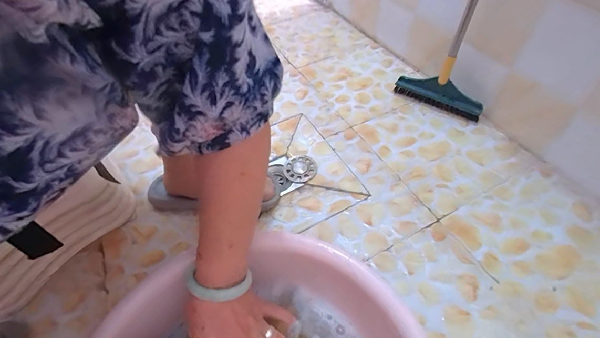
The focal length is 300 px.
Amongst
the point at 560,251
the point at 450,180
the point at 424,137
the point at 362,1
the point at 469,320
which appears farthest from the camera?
the point at 362,1

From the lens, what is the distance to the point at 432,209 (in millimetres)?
604

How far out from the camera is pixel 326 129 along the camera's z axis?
757 millimetres

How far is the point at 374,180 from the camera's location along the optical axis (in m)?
0.659

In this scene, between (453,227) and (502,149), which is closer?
(453,227)

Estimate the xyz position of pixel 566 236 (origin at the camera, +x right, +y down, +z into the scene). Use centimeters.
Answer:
(49.1, 12.5, 55.4)

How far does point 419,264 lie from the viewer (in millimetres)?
535

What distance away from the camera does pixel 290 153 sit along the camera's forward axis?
0.716m

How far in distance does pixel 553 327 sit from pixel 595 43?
518 millimetres

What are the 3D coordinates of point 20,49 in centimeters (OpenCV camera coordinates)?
(-13.5, -5.7, 14.5)

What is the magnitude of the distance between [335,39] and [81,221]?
86.2 cm

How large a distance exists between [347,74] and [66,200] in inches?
29.13

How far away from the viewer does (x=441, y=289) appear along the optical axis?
508mm

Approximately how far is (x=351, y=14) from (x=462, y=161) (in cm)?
63.6

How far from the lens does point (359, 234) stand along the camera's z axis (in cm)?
57.4

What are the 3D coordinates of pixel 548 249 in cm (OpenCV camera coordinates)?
(44.8, 14.4, 54.1)

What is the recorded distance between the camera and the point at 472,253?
545 millimetres

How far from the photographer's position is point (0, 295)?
48.5 cm

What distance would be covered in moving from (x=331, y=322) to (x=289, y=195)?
0.278 metres

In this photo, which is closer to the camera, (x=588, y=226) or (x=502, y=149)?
(x=588, y=226)

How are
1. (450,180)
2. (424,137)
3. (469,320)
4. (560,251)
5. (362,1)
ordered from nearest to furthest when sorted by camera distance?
(469,320), (560,251), (450,180), (424,137), (362,1)

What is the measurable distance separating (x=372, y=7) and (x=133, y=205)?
2.797 ft
